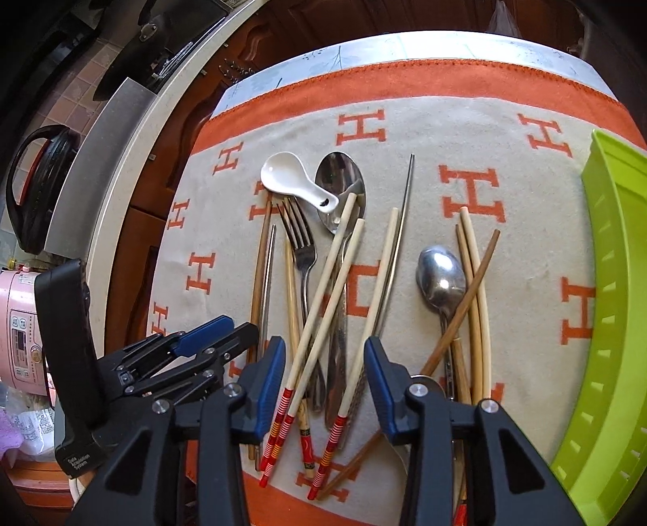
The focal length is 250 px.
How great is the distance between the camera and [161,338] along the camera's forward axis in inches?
6.57

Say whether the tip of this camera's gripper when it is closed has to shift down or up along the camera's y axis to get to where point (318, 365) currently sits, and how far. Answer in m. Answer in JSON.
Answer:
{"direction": "down", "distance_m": 0.026}

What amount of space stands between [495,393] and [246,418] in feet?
0.472

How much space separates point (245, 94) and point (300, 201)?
0.280 m

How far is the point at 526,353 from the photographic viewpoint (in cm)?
11.2

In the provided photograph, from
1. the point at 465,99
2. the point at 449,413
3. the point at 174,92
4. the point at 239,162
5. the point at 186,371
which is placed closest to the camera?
the point at 449,413

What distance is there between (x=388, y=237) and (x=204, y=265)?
19.2cm

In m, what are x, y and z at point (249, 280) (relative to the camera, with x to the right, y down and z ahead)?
(-0.067, 0.001, 0.212)

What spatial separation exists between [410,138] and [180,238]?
0.287 metres

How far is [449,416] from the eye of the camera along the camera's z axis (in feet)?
0.207

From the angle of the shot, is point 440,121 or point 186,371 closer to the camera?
point 186,371

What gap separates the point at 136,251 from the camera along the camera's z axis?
12.60 inches

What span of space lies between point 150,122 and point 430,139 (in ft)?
1.377

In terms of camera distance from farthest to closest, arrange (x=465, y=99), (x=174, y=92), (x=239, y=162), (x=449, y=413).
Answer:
(x=174, y=92) > (x=239, y=162) > (x=465, y=99) > (x=449, y=413)

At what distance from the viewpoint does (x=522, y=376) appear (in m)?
0.110

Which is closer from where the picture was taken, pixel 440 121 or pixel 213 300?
pixel 440 121

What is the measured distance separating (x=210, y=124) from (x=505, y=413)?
47.6 cm

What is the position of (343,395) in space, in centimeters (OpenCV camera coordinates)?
(1.3, 7.9, 15.5)

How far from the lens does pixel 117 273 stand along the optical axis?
292 mm

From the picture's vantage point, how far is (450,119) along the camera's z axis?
0.157 meters

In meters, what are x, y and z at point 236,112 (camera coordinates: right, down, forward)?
(-0.131, -0.249, 0.291)

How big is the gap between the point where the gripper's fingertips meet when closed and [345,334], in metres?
0.039

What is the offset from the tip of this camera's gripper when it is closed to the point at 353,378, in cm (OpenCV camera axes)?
(1.8, 3.0, 2.5)

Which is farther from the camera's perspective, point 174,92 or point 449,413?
point 174,92

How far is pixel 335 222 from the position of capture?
177 millimetres

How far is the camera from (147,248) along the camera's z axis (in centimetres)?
33.9

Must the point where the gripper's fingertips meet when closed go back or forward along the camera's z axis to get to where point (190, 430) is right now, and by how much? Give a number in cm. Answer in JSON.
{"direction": "back", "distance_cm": 7.0}
